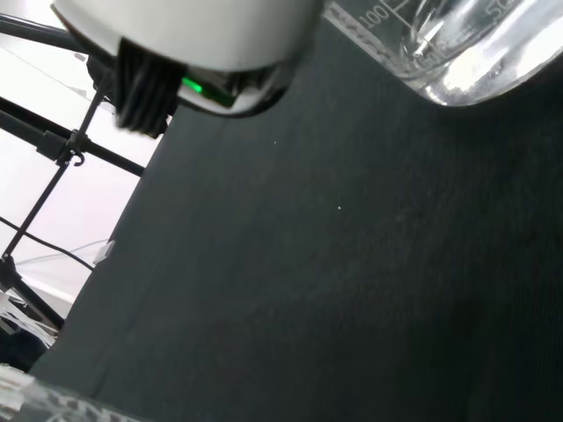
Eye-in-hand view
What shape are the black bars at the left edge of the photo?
Long, thin rods
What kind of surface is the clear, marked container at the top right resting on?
A dark, cloth-like surface
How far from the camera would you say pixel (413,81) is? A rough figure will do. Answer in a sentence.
The depth at pixel (413,81) is 15 centimeters.
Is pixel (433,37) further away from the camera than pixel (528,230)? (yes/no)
Yes
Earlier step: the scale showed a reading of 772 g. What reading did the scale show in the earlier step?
772 g
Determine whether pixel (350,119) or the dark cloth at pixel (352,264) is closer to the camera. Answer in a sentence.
Between pixel (350,119) and the dark cloth at pixel (352,264), the one more in the foreground is the dark cloth at pixel (352,264).
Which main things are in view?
Clear glassware, a dark surface, a white device with a green light, black poles
